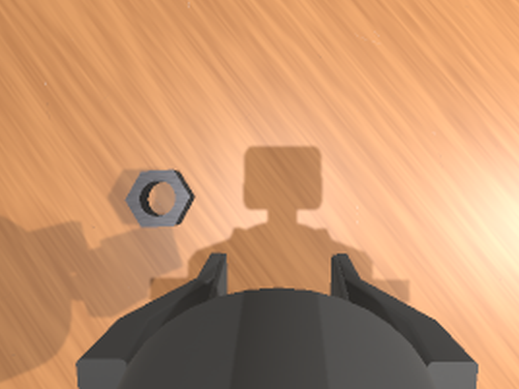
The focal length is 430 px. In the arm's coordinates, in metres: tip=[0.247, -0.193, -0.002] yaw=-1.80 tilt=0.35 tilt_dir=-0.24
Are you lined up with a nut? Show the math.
Nut: pixel (142, 198)
Spot straight below the gripper: (278, 252)
Offset right in the picture ~ -0.080 m
Offset up in the picture ~ 0.031 m
Picture right, in the arm's axes = (cos(yaw), sin(yaw)) = (cos(-1.80), sin(-1.80)) = (-0.227, -0.974)
Picture up, in the arm's axes = (-sin(yaw), cos(yaw)) = (0.974, -0.227)
Move = offset right * picture right + offset up * picture up = -0.080 * (-0.227, -0.974) + 0.031 * (0.974, -0.227) = (0.048, 0.071) m
Goal = tip + move = (0.247, -0.193) + (0.048, 0.071) = (0.295, -0.122) m
Length of the move = sqrt(0.048**2 + 0.071**2) = 0.086 m
Lined up (within 0.02 m)? 0.086 >= 0.02, so no
